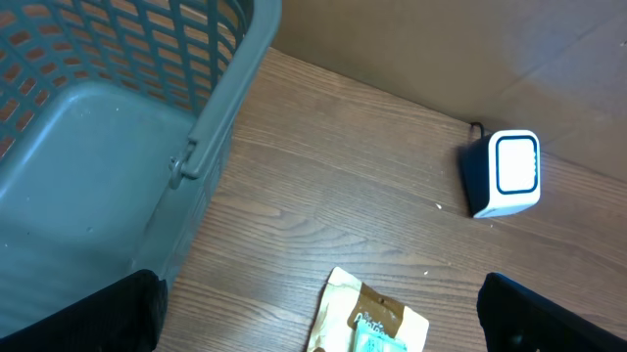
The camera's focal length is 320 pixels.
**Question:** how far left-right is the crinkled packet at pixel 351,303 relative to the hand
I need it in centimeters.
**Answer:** 5 cm to the right

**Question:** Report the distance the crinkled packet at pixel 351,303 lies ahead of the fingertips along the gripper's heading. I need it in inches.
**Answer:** Approximately 9 in

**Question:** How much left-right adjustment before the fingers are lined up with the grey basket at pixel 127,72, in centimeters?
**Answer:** 23 cm to the left

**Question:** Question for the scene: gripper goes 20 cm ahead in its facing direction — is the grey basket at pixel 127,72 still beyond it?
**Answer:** Yes

